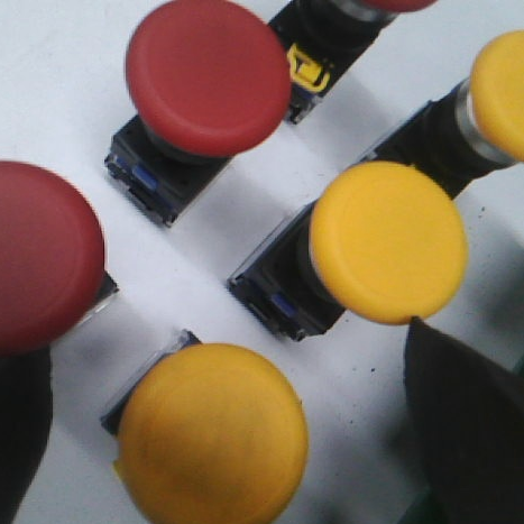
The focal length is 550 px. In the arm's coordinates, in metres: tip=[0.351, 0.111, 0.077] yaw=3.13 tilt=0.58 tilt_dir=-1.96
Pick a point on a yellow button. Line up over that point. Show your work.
Yellow button: at (210, 438)
Spot straight below the gripper: (225, 403)
Offset right in the image: about -0.005 m
Offset up in the image: about -0.006 m
Image right, in the arm's axes = (cos(yaw), sin(yaw)) = (cos(3.13), sin(3.13)) = (-1.000, 0.012)
Image up, in the arm's axes = (-sin(yaw), cos(yaw)) = (-0.012, -1.000)
Move = offset right * image right + offset up * image up = -0.005 * (-1.000, 0.012) + (-0.006) * (-0.012, -1.000) = (0.005, 0.006) m
Goal = tip + move = (0.351, 0.111) + (0.005, 0.006) = (0.356, 0.117) m
Length of the move = sqrt(0.005^2 + 0.006^2) = 0.008 m
Lined up before moving (within 0.02 m)? 0.008 < 0.02, so yes
